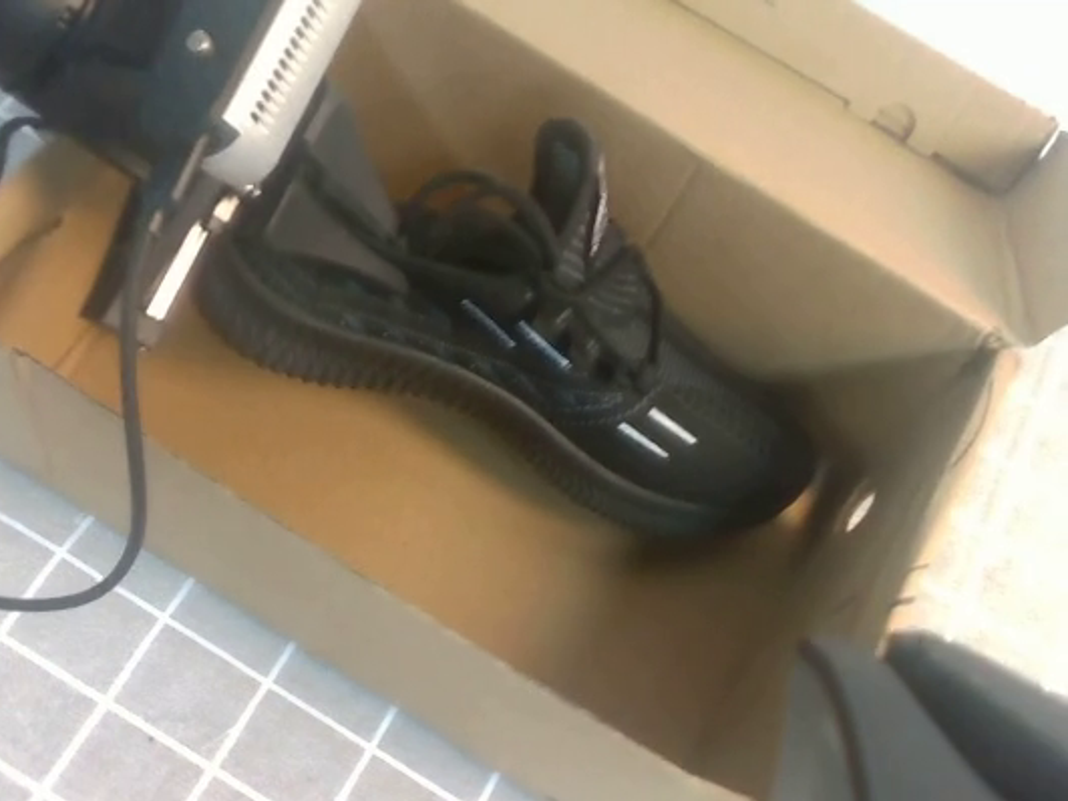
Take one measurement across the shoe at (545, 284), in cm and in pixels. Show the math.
Physical span ≈ 11.0 cm
Edge pixels: (485, 422), (601, 159)
Apparent span = √((601 - 485)² + (422 - 159)²) = 287 px
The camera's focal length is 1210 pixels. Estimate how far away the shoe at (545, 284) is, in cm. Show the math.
Depth = focal length · physical span / apparent span = 1210 · 11.0 / 287 = 46.4 cm
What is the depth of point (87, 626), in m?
0.475
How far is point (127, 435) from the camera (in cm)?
37.6
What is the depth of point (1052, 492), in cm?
56.9
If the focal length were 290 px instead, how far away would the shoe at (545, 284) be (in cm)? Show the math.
Depth = focal length · physical span / apparent span = 290 · 11.0 / 287 = 11.1 cm
